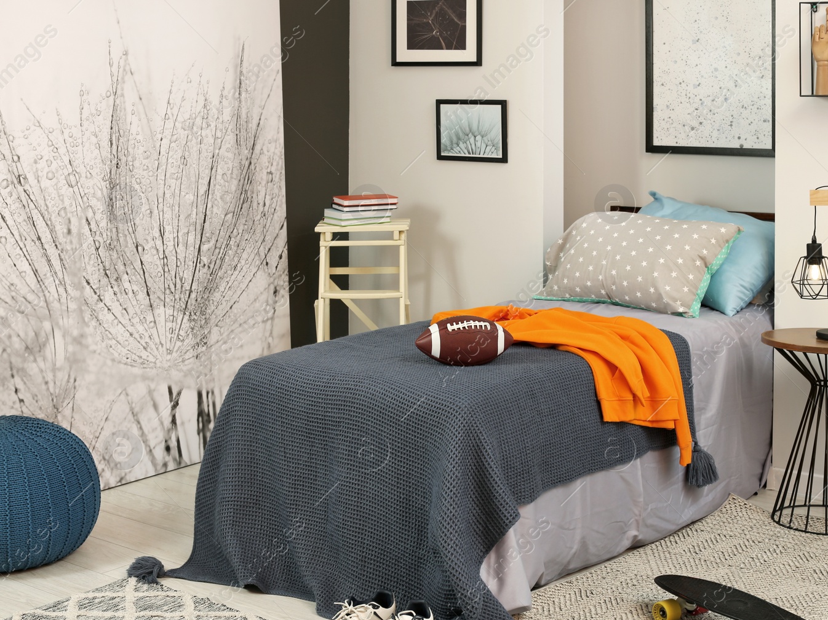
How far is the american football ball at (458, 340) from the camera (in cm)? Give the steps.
Edge pixels: (415, 341), (513, 341)
True span ≈ 28.0 cm
Apparent span = 513 − 415 = 98 px
Focal length ≈ 1020 px
Depth = focal length × true span ÷ apparent span = 1020 × 28.0 ÷ 98 = 291.4 cm
